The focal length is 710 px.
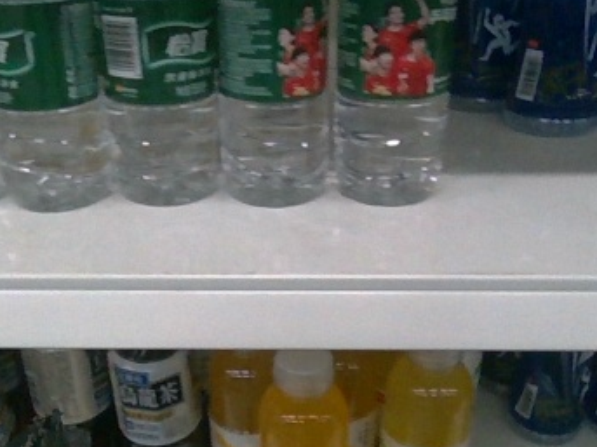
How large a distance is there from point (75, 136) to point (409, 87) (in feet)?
0.598

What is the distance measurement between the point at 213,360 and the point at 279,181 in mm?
176

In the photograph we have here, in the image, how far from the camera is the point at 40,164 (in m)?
0.392

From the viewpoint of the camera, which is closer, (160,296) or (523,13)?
(160,296)

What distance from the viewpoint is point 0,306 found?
1.076 ft

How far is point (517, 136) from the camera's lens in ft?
1.716

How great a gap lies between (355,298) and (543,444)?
409mm

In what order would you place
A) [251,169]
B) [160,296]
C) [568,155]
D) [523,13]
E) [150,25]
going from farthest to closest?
[523,13] > [568,155] > [251,169] > [150,25] > [160,296]

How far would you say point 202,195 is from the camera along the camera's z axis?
417 mm

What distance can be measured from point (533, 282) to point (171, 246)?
0.180m

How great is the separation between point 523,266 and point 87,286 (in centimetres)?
20.9

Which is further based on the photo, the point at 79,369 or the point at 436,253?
the point at 79,369

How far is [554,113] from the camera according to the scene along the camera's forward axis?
1.687ft

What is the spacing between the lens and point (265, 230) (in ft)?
1.249

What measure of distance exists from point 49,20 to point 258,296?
177 millimetres

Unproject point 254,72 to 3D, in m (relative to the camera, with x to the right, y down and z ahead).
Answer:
(-0.023, -0.078, 0.371)

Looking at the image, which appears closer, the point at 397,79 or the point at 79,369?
the point at 397,79

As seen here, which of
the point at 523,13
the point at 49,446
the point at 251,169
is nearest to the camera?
the point at 49,446

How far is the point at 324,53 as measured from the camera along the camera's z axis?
1.268 ft

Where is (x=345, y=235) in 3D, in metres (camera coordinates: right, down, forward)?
(0.024, 0.007, 0.373)

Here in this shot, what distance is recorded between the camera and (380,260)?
34.7 centimetres

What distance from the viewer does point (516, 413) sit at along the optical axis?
2.135 feet

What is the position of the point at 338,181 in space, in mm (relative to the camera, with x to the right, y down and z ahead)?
(23, -24, 424)
